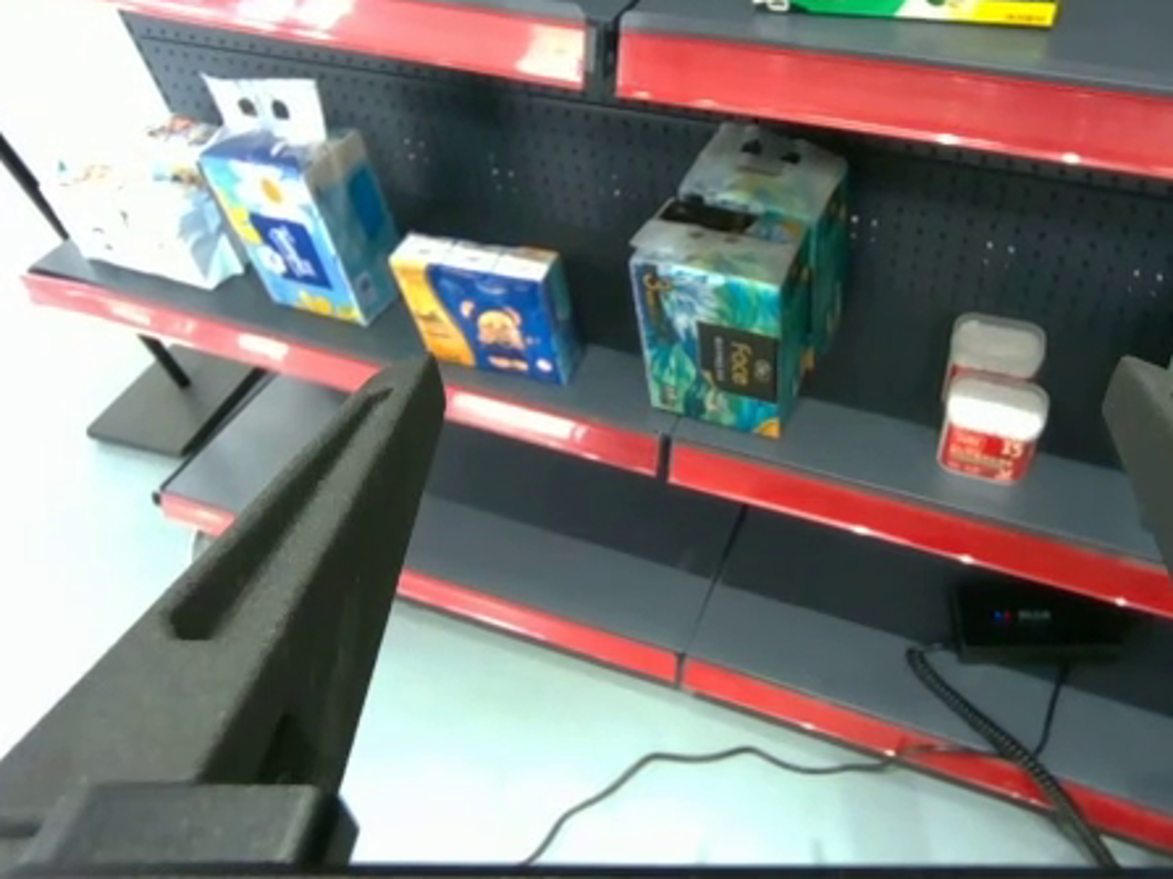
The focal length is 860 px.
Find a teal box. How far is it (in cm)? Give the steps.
Location: (300, 195)
Edge pixels: (271, 135), (364, 321)
Size in pixels = sqrt((364 - 271)^2 + (321 - 135)^2) = 208 px
Real size ≈ 19.5 cm
Distance from the camera = focal length * real size / size in pixels = 860 * 19.5 / 208 = 80.6 cm
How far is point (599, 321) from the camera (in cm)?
94.6
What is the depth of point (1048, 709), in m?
1.001
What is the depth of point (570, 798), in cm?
110.3
